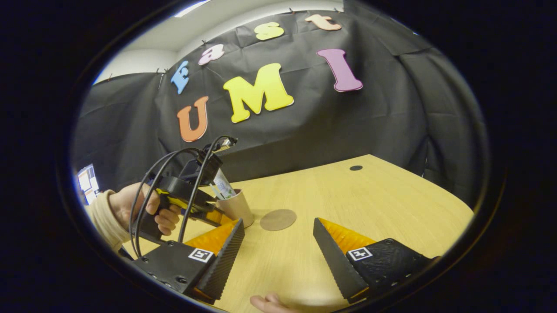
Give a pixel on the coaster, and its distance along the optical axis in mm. (278,219), 317 millimeters
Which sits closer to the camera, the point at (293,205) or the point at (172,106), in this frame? point at (293,205)
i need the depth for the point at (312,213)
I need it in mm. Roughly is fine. 307
